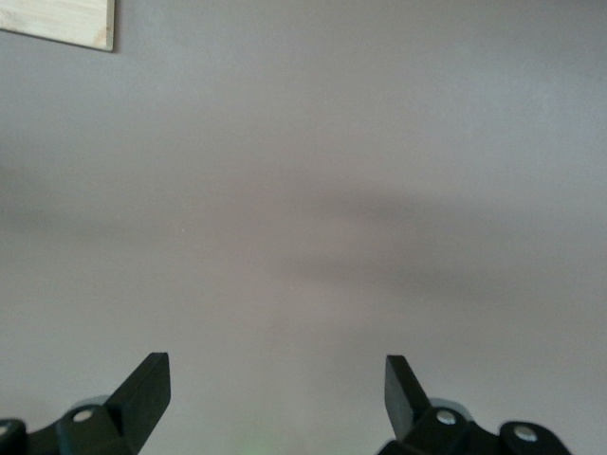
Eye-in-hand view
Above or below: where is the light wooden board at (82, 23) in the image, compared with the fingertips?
Above.

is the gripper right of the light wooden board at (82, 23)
Yes

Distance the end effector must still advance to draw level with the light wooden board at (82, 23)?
Approx. 27.9cm.

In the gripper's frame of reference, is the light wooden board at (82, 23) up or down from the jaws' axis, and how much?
26.1cm up.

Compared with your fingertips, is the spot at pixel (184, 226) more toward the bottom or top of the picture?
Top.

